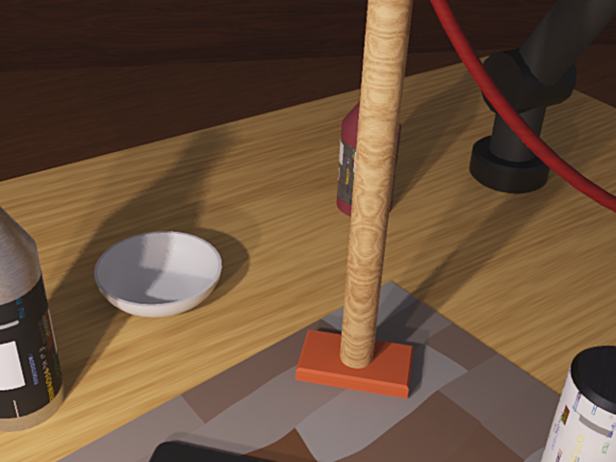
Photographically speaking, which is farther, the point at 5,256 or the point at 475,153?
the point at 475,153

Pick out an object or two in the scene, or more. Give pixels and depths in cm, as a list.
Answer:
- bowl (158, 273): 77.5 cm

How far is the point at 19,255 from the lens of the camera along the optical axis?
542mm

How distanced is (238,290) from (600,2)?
0.45 m

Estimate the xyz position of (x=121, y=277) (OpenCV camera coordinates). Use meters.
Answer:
(-0.182, 0.046, 0.759)

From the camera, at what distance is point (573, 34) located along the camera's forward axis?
80.0 cm

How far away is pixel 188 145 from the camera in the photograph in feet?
3.31

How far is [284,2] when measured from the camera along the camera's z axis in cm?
277.8

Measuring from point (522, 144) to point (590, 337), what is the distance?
0.914 ft

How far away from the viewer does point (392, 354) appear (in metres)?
0.67

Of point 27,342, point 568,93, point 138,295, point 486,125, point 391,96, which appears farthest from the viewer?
point 486,125

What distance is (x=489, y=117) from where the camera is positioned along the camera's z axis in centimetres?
111.0

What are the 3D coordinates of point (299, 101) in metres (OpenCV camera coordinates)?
(-0.027, -0.432, 2.595)

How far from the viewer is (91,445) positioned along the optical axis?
598 mm

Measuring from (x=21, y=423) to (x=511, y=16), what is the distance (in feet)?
9.10

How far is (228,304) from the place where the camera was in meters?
0.75

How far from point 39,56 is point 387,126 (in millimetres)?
2446

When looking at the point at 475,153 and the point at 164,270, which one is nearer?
the point at 164,270
